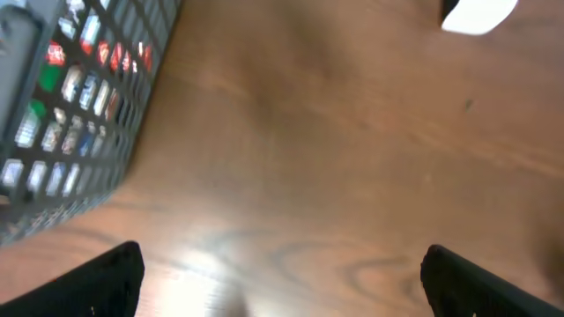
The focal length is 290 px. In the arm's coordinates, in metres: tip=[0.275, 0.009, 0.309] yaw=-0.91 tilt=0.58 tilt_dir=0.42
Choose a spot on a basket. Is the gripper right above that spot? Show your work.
Basket: at (78, 114)
Where the gripper would land: (247, 205)
Offset right in the image ≈ -0.134 m
Offset up in the image ≈ 0.077 m
Image right, in the arm's axes = (cos(yaw), sin(yaw)) = (cos(-0.91), sin(-0.91)) = (0.614, -0.790)
Image up, in the arm's axes = (-sin(yaw), cos(yaw)) = (0.790, 0.614)
Move = offset right × image right + offset up × image up = -0.134 × (0.614, -0.790) + 0.077 × (0.790, 0.614) = (-0.021, 0.153) m
New position = tip + move = (0.275, 0.009) + (-0.021, 0.153) = (0.254, 0.162) m
Distance to move = √((-0.021)² + 0.153²) = 0.154 m
Lined up (within 0.02 m)? 0.154 ≥ 0.02, so no
